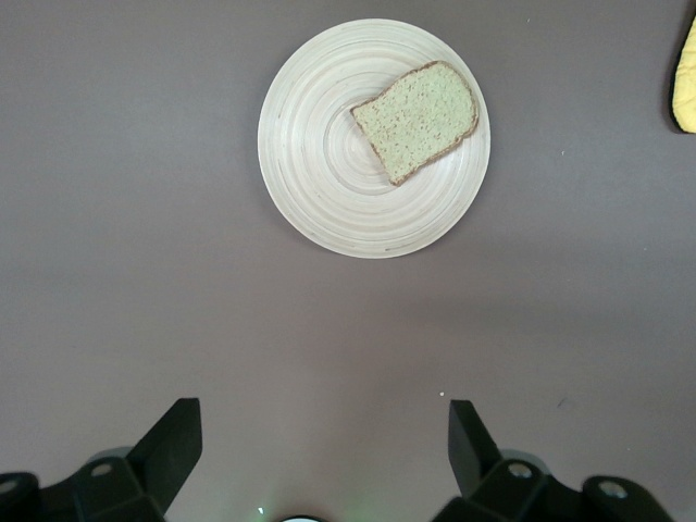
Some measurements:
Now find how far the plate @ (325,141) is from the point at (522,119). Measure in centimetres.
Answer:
About 27.3 centimetres.
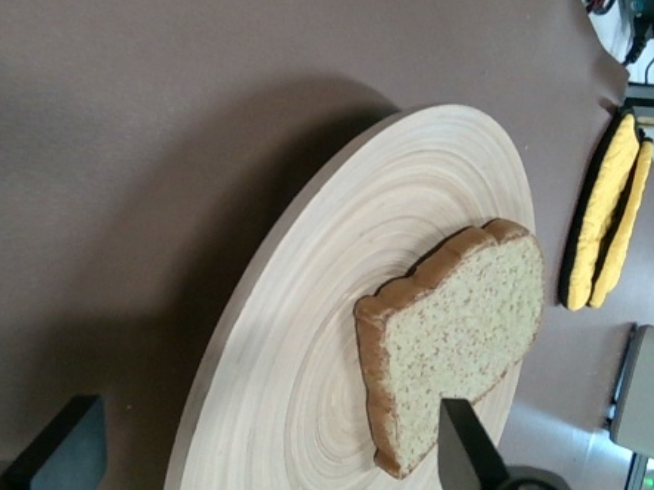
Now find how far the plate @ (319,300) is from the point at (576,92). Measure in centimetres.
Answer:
About 41.4 centimetres.
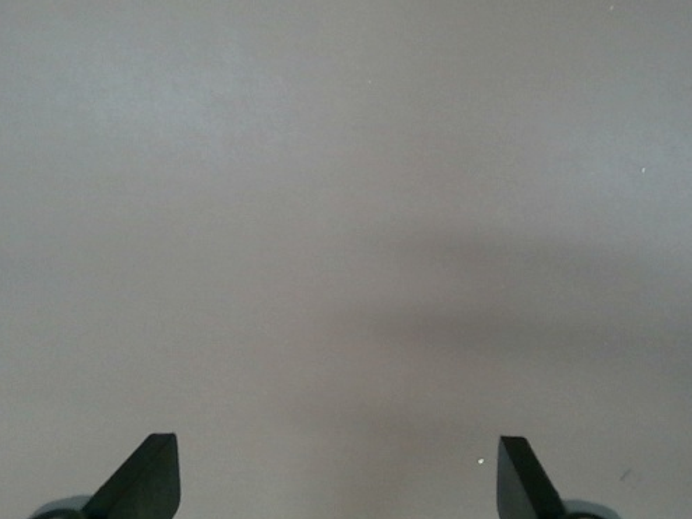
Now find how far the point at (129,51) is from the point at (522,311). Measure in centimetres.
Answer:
About 51.8 centimetres.
